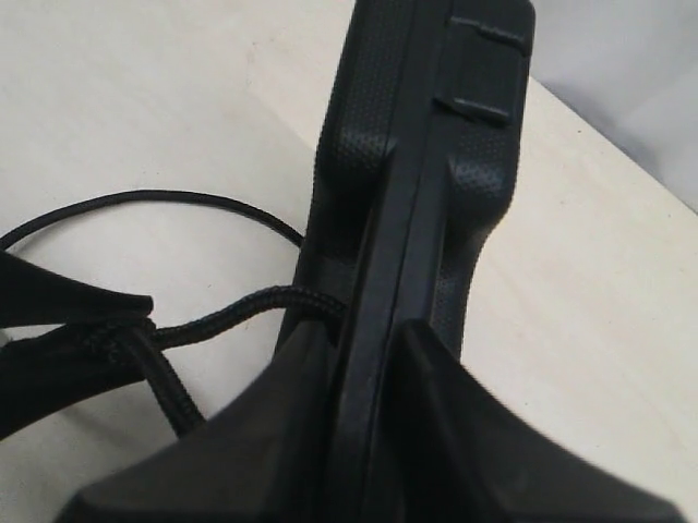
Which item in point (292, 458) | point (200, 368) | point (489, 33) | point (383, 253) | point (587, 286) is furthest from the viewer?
point (587, 286)

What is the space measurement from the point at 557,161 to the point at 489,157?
275 mm

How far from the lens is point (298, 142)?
0.340 meters

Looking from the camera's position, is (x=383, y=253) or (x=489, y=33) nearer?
(x=383, y=253)

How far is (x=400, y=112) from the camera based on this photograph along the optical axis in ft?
0.419

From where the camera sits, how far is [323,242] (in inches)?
5.89

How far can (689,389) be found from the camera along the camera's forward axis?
35.0 centimetres

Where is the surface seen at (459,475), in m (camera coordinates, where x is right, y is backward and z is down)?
(0.013, -0.061, 0.026)

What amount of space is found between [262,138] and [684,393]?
12.38 inches

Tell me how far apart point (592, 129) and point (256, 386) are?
0.373 m

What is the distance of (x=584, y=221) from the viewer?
0.368 meters

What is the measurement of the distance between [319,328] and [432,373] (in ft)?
0.097

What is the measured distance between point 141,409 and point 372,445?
0.215m

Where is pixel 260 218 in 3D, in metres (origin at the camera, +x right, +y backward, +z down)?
(-0.051, -0.316, -0.014)

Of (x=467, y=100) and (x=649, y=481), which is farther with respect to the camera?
(x=649, y=481)

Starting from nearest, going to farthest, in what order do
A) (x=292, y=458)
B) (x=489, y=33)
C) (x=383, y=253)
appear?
(x=292, y=458)
(x=383, y=253)
(x=489, y=33)

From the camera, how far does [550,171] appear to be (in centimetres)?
37.3

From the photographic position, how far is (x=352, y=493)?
0.094 meters

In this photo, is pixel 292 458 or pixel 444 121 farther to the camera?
pixel 444 121

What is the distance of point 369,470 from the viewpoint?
0.096 meters

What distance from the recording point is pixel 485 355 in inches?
12.93

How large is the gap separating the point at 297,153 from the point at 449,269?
8.50 inches

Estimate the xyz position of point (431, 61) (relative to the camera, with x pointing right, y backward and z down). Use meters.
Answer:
(0.021, -0.135, -0.045)
